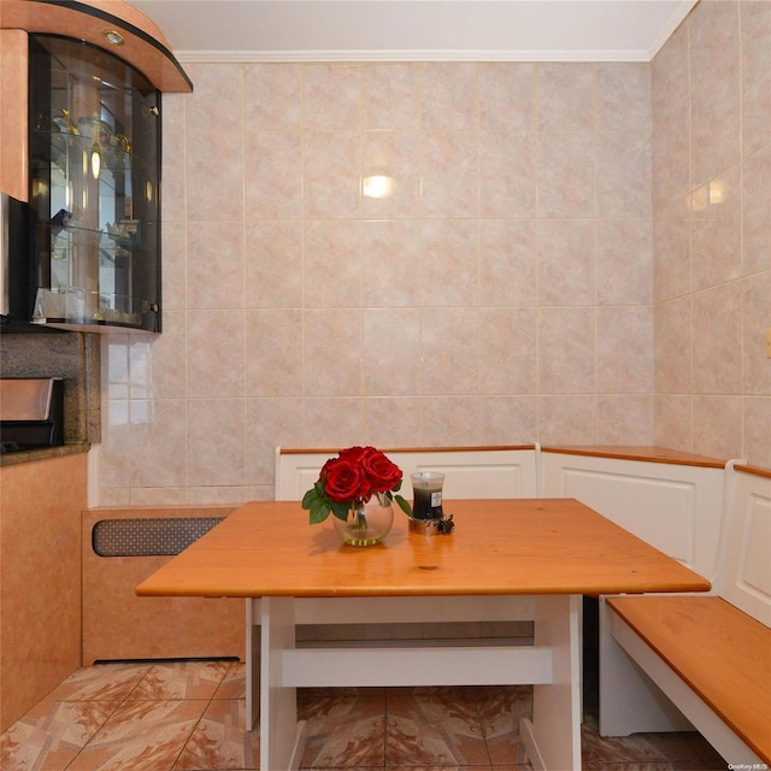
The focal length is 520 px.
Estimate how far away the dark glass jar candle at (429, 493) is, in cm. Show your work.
Endpoints: (427, 471), (427, 520)
True size ≈ 13.3 cm
Apparent size = 520 − 471 = 49 px
Distance from the camera = focal length × true size / apparent size = 520 × 13.3 / 49 = 141.1 cm
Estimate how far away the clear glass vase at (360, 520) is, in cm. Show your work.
Endpoints: (338, 534), (393, 504)
True size ≈ 15.5 cm
Apparent size = √((393 − 338)² + (534 − 504)²) = 63 px
Distance from the camera = focal length × true size / apparent size = 520 × 15.5 / 63 = 127.9 cm
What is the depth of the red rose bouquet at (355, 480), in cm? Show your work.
Endpoints: (301, 506), (411, 507)
True size ≈ 26.5 cm
Apparent size = √((411 − 301)² + (507 − 506)²) = 110 px
Distance from the camera = focal length × true size / apparent size = 520 × 26.5 / 110 = 125.3 cm
